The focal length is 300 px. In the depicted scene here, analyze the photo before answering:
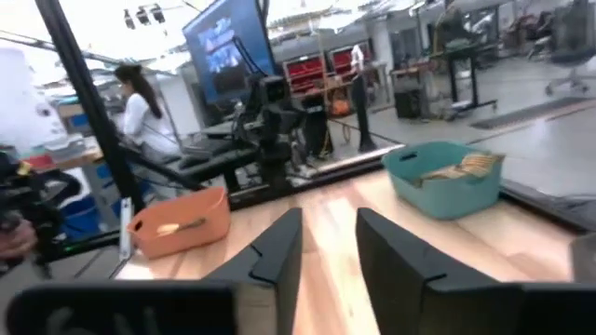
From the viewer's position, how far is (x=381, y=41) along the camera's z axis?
4295 mm

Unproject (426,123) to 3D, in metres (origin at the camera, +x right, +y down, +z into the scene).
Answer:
(1.754, -0.640, 4.238)

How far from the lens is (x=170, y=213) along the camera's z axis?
28.89 inches

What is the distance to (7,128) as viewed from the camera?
308.7 cm

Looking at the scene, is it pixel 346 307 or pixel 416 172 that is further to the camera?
pixel 416 172

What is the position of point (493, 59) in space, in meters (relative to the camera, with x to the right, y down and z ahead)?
(2.755, -1.579, 4.289)

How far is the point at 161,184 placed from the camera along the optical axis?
0.787 meters

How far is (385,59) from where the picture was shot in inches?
171.24

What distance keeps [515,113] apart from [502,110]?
0.608 feet

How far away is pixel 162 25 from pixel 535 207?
421.8 cm

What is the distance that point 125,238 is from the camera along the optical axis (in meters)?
0.668

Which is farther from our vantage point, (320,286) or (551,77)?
(551,77)

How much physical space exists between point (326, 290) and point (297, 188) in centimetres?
39.7

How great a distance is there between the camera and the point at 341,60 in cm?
432.5

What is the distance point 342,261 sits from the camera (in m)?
0.464

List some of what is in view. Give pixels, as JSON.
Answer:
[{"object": "person", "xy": [140, 111]}]

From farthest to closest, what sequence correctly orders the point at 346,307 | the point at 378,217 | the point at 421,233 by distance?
the point at 421,233, the point at 346,307, the point at 378,217

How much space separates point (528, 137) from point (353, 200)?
3207 mm
